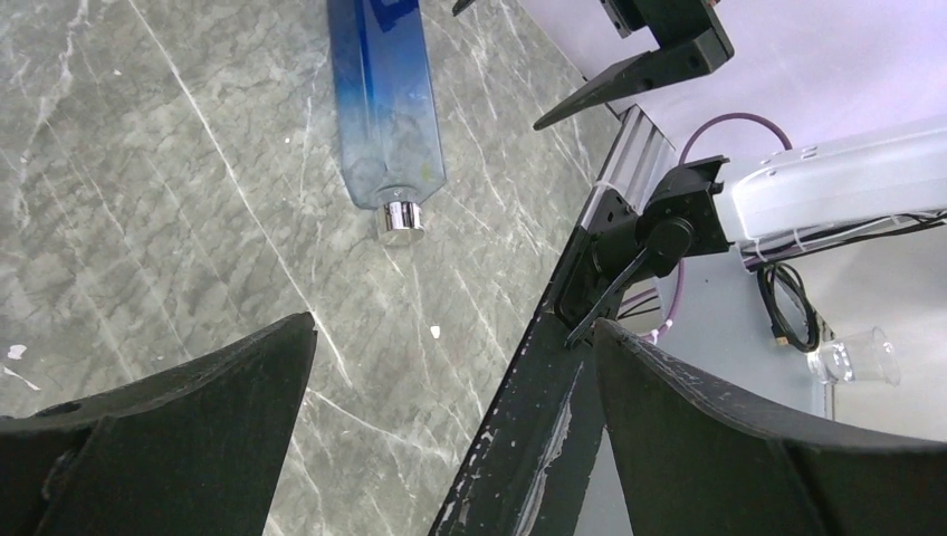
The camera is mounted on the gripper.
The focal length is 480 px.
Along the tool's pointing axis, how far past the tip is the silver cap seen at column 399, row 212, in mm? 165 millimeters from the fingertips.
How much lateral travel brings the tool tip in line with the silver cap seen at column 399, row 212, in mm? Just about 47 millimeters to the left.
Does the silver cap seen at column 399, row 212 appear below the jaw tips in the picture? No.
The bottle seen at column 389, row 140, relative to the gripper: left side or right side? Confirmed: left.
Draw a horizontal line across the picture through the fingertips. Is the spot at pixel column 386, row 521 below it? Yes.
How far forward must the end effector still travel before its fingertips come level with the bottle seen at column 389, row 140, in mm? Approximately 214 millimeters.
